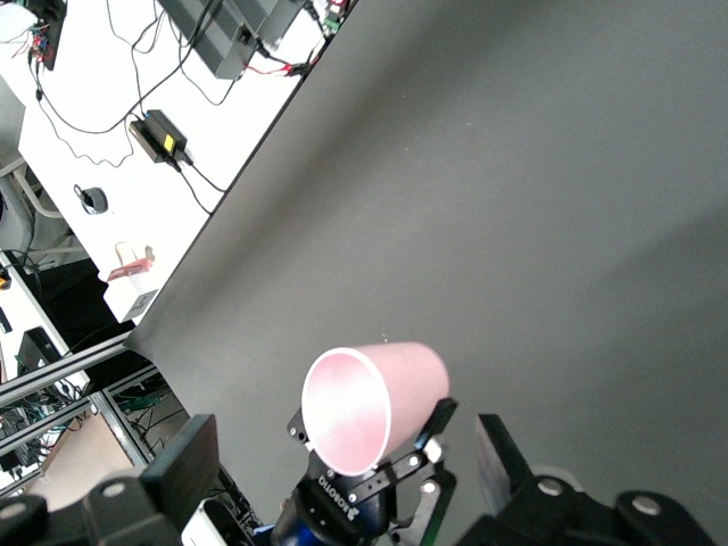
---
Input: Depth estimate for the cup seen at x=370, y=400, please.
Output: The camera sees the cup seen at x=370, y=400 at a depth of 34.6 centimeters.
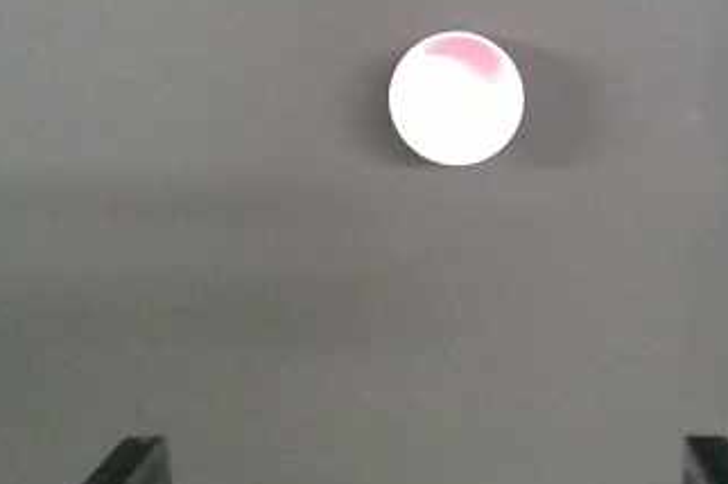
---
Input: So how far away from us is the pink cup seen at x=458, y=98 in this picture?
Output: The pink cup seen at x=458, y=98 appears at a camera distance of 53.2 centimeters.
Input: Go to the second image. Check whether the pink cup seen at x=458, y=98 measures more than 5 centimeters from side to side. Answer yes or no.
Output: Yes
